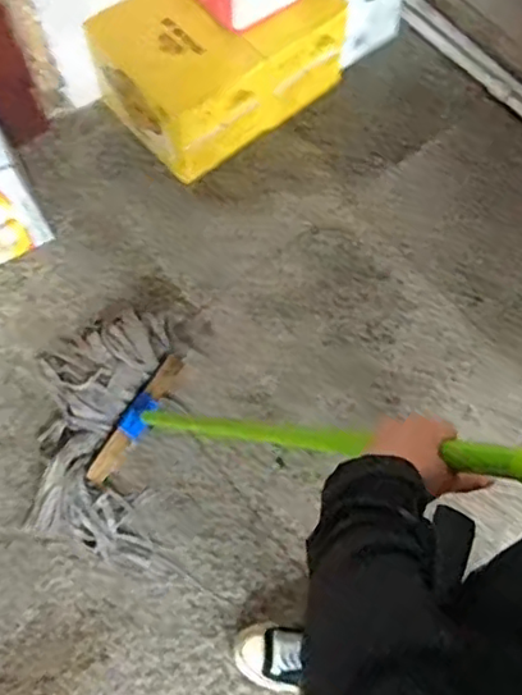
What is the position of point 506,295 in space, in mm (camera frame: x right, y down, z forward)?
(556, -121, 1607)

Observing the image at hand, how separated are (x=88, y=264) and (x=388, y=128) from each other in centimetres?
80.0

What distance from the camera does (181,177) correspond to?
5.531 ft

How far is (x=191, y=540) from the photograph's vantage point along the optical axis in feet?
4.559

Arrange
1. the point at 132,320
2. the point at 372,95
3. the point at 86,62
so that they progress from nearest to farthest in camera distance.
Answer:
the point at 132,320 → the point at 86,62 → the point at 372,95

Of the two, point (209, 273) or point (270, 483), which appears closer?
point (270, 483)

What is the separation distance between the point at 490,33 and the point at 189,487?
4.661 feet

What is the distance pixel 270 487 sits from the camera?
4.708ft

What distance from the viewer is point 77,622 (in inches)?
53.14

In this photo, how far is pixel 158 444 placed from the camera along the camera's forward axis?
1432 mm

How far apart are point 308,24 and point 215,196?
0.437m

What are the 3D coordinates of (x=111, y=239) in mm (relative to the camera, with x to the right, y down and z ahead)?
(-331, -243, 1617)

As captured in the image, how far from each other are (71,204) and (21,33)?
1.221ft

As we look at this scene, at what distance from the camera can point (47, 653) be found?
1332 millimetres

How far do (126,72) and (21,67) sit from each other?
11.86 inches

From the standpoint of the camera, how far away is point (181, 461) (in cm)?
143.4

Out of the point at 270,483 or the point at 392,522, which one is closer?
the point at 392,522

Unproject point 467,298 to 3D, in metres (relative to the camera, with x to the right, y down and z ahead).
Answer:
(0.467, -0.112, 1.605)

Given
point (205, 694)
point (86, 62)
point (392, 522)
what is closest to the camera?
point (392, 522)

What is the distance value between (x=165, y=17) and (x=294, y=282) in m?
0.636

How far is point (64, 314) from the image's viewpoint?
1549 millimetres

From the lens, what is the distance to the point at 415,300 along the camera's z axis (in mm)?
1592

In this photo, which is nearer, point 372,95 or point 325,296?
point 325,296
